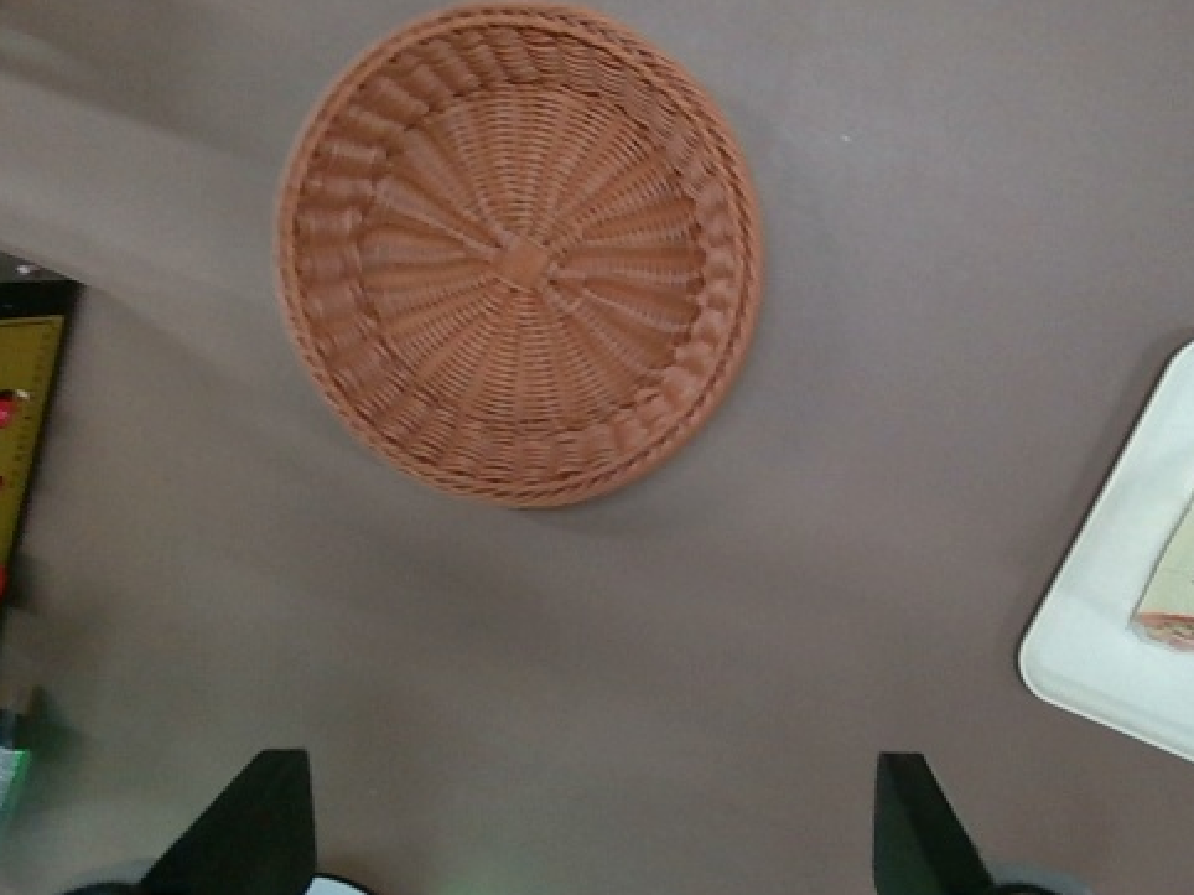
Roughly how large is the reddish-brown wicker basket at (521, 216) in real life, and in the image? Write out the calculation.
Real span ~ 29.1 cm
Opposite edges: (521, 3), (521, 504)
Span in pixels = 504 - 3 = 501 px
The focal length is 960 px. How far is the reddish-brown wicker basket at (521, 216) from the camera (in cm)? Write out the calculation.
Distance from the camera = focal length * real span / span in pixels = 960 * 29.1 / 501 = 55.8 cm
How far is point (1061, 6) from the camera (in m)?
0.567
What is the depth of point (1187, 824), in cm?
66.2
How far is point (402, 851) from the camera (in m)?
0.715
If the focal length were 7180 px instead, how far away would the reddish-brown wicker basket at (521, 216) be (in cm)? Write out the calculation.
Distance from the camera = focal length * real span / span in pixels = 7180 * 29.1 / 501 = 417.0 cm
